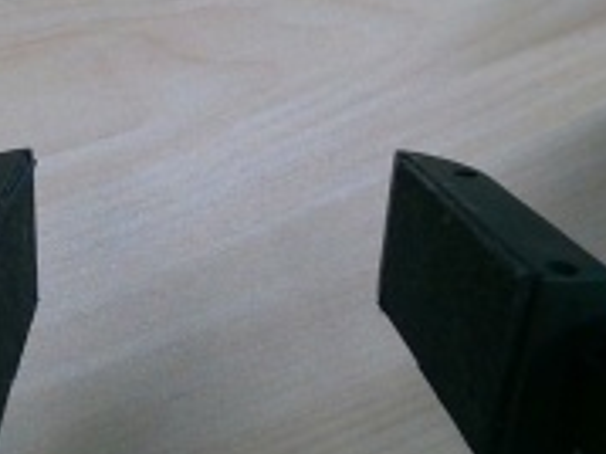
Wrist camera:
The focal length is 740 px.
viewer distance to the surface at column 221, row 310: 13.8 cm
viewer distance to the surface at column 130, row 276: 13.7 cm
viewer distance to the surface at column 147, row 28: 16.3 cm
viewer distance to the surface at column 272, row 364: 13.6 cm
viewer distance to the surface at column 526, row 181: 16.4 cm
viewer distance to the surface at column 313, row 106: 16.2 cm
